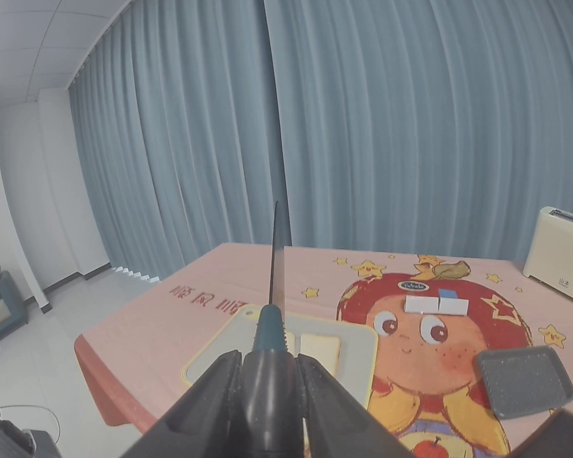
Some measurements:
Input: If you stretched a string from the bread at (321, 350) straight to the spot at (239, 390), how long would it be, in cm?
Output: 25.3
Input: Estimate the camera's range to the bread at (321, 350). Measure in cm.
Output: 27.5
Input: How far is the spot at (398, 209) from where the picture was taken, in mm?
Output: 961
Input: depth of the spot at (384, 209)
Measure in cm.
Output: 99.0
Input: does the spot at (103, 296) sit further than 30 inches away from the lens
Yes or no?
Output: yes
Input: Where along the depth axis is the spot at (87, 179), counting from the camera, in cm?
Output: 210.3
